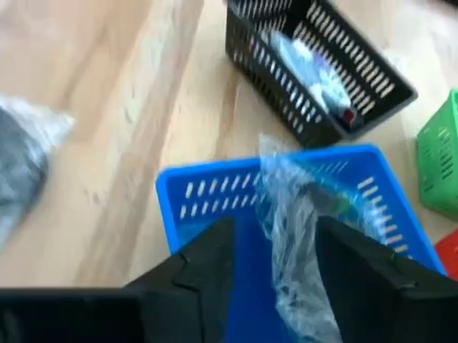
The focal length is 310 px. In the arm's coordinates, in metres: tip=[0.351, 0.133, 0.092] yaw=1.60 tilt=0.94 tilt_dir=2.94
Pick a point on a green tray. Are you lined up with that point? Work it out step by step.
Green tray: pixel (443, 190)
Where the gripper would land if lowered straight down: (215, 280)
Gap right in the image ~ 0.188 m
Gap up in the image ~ 0.082 m
Image right, in the arm's axes = (cos(yaw), sin(yaw)) = (cos(1.60), sin(1.60)) = (-0.029, 1.000)
Image up, in the arm's axes = (-sin(yaw), cos(yaw)) = (-1.000, -0.029)
Move = gap right * image right + gap up * image up = 0.188 * (-0.029, 1.000) + 0.082 * (-1.000, -0.029) = (-0.087, 0.186) m
Goal = tip + move = (0.351, 0.133) + (-0.087, 0.186) = (0.264, 0.319) m
Distance to move = sqrt((-0.087)**2 + 0.186**2) = 0.205 m
Lined up (within 0.02 m)? 0.205 >= 0.02, so no
